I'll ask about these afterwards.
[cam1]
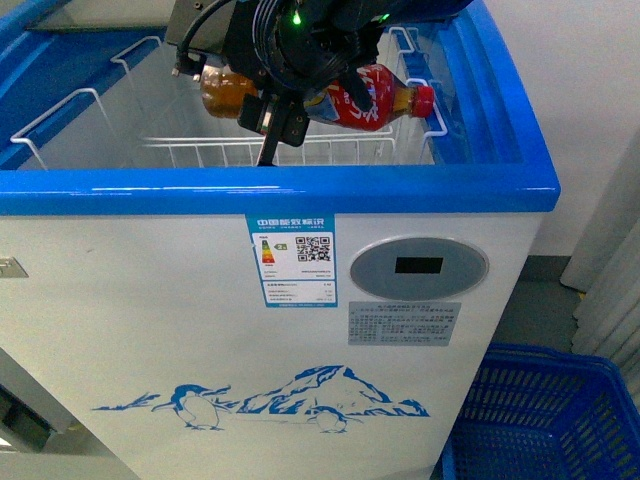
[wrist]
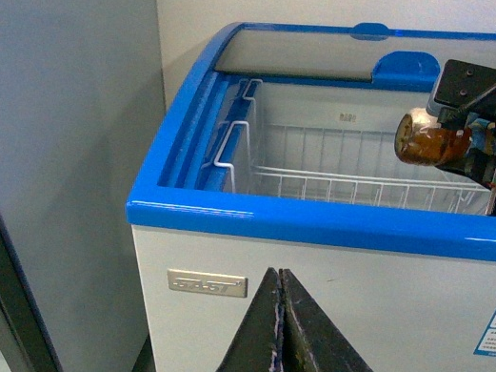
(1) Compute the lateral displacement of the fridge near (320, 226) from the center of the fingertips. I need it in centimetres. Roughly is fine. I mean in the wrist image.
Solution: Right: 5 cm
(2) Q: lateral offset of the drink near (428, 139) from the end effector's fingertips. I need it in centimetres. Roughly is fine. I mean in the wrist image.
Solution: Right: 15 cm
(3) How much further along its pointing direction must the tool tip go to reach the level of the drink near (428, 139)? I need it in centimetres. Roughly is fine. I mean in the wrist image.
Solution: 24 cm
